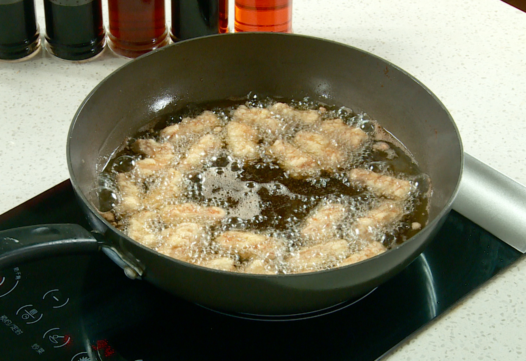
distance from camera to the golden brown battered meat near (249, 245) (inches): 28.8
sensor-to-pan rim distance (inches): 24.2
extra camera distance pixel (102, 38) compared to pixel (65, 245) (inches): 13.1
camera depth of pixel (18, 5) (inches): 35.4
